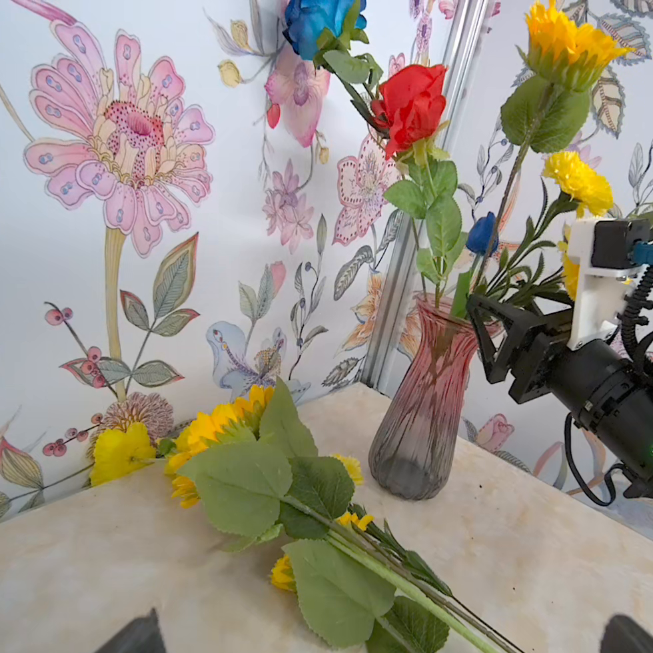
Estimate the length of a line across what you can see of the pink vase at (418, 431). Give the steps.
Physical size ≈ 20.8 cm
Endpoints: (399, 496), (453, 318)
Size in pixels = √((453 - 399)² + (496 - 318)²) = 186 px
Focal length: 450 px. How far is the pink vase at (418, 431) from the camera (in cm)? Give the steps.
Depth = focal length · physical size / size in pixels = 450 · 20.8 / 186 = 50.3 cm
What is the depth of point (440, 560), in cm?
46.6
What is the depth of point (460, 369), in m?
0.496
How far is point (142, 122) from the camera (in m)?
0.357
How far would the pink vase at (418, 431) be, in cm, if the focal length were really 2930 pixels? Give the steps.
Depth = focal length · physical size / size in pixels = 2930 · 20.8 / 186 = 327.7 cm
